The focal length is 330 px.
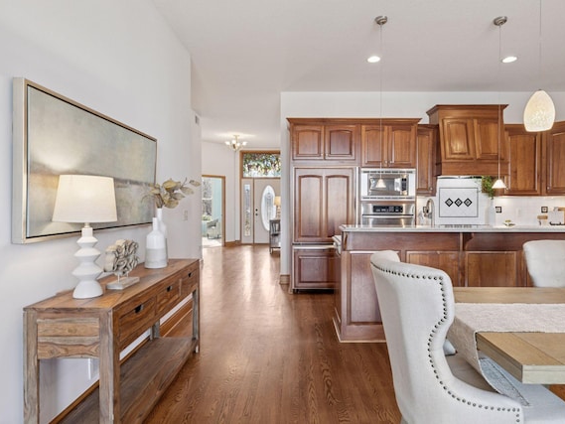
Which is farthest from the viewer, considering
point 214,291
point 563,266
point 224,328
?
point 214,291

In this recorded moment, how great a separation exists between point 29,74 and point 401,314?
1.92 meters

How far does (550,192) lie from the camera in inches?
189

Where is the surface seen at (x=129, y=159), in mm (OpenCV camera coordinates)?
(-1118, -385, 2479)

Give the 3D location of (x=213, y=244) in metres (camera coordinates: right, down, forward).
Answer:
(-1.99, 0.96, 9.80)

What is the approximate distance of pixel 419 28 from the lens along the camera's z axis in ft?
10.7

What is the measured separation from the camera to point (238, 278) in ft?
18.5

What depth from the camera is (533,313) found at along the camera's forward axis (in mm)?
1430

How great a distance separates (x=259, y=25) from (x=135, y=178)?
1.89 metres

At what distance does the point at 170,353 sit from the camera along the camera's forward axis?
8.37ft

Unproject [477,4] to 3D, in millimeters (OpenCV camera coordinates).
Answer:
(1692, -1802, 2861)

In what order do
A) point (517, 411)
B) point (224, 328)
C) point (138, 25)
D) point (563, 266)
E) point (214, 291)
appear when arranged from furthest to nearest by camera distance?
point (214, 291) → point (224, 328) → point (138, 25) → point (563, 266) → point (517, 411)

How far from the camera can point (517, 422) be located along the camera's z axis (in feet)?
3.51

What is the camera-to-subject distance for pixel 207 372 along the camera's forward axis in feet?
8.16

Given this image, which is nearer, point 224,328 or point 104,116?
point 104,116

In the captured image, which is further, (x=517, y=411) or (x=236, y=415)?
(x=236, y=415)

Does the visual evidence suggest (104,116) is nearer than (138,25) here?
Yes

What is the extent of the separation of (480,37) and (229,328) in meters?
3.95

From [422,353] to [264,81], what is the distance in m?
4.37

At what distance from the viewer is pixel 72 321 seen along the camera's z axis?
4.86ft

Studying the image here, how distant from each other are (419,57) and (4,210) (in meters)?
4.15

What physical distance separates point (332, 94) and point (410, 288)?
463cm

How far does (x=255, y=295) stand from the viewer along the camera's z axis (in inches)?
181
